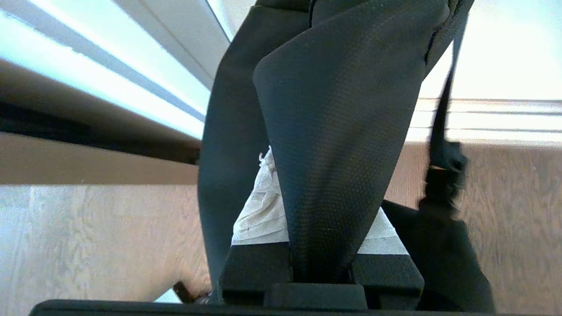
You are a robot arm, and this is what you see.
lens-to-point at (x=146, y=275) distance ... 773 mm.
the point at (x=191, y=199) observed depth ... 781 mm.
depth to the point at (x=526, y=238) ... 707 mm.
